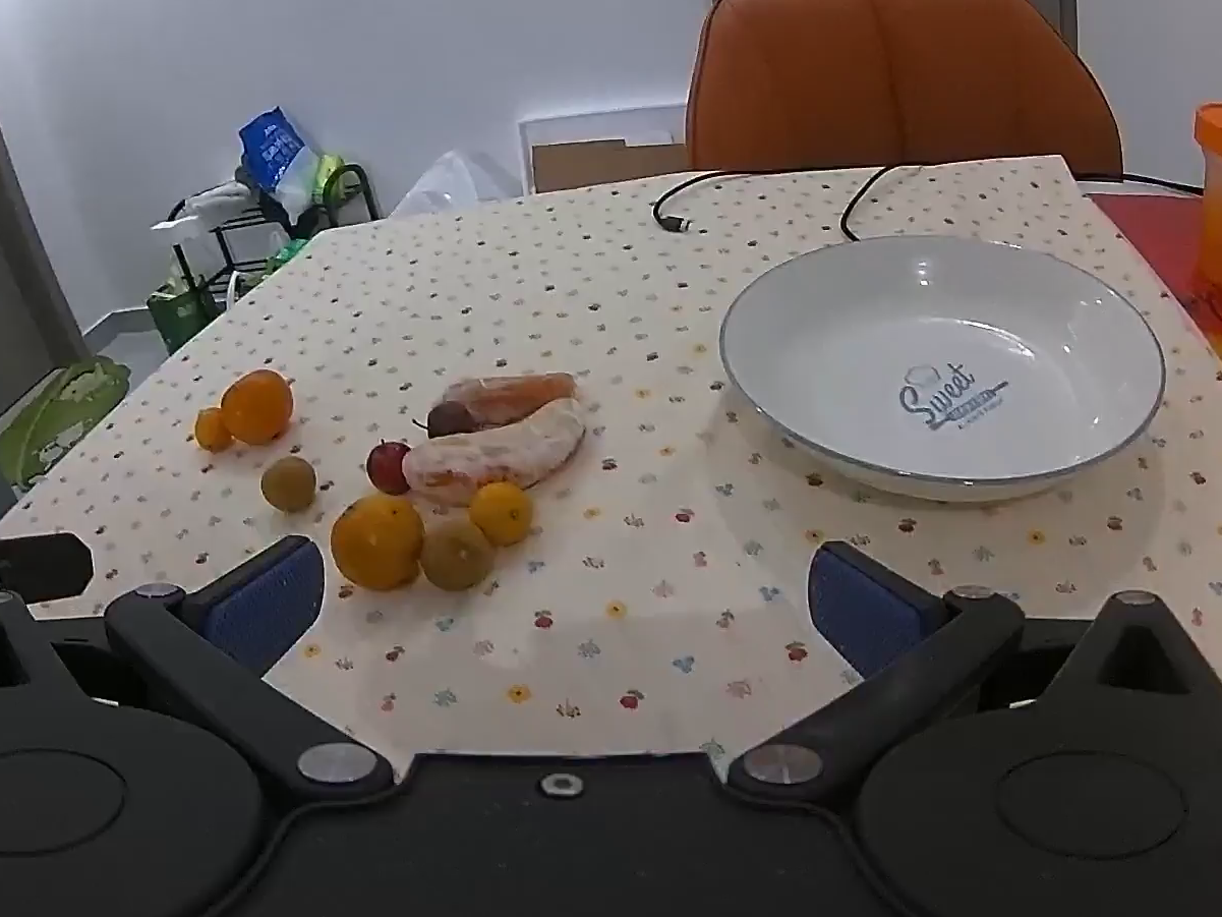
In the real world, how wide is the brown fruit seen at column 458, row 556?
roughly 2.8 centimetres
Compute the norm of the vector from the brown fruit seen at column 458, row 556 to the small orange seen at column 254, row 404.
roughly 17.9 centimetres
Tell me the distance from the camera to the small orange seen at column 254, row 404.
roughly 39.3 centimetres
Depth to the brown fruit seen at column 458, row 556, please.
roughly 28.0 centimetres
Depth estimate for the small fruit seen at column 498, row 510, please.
roughly 29.6 centimetres
